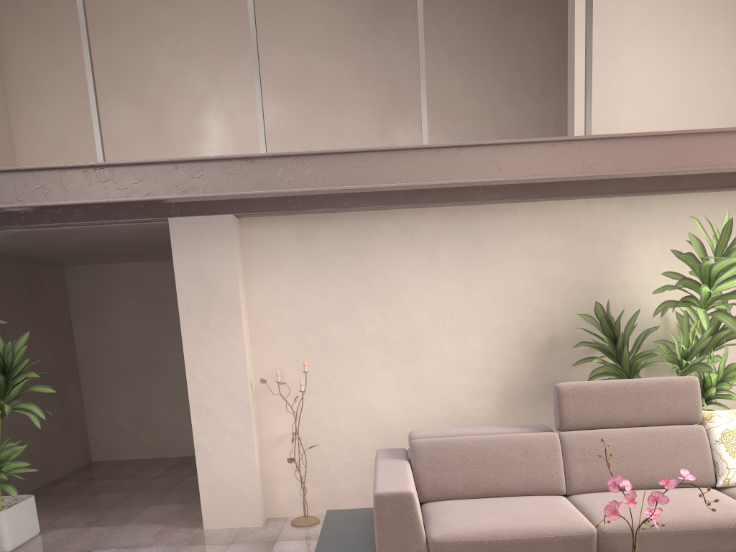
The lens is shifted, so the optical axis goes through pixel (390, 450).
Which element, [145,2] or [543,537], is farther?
[145,2]

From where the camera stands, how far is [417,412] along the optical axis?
4.47 m

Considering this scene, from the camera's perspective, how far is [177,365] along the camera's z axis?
267 inches

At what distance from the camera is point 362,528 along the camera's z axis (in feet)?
11.6

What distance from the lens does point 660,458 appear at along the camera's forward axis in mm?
3434

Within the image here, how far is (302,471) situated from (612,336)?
87.3 inches

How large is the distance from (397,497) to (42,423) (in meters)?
4.55

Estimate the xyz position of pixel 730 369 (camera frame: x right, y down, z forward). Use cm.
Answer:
(201, -48, 385)

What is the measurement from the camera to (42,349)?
609cm

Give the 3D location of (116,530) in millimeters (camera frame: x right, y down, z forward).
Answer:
(-1899, 556, 4527)

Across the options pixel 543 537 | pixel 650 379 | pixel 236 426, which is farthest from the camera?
pixel 236 426

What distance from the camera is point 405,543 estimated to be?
115 inches

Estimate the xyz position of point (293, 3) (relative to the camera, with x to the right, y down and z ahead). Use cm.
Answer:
(-83, -383, 559)

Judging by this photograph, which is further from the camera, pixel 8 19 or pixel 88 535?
pixel 8 19

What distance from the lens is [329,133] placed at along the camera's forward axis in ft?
19.0

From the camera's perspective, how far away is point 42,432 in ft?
19.8

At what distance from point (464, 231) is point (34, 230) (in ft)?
9.18

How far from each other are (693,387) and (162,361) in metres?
5.20

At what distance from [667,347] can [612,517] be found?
216 cm

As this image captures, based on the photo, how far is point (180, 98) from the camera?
573 cm

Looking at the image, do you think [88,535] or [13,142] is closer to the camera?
[88,535]

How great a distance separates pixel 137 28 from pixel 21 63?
1.07m

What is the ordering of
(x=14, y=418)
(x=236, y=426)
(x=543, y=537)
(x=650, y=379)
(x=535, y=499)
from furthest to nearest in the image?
(x=14, y=418) > (x=236, y=426) > (x=650, y=379) > (x=535, y=499) > (x=543, y=537)
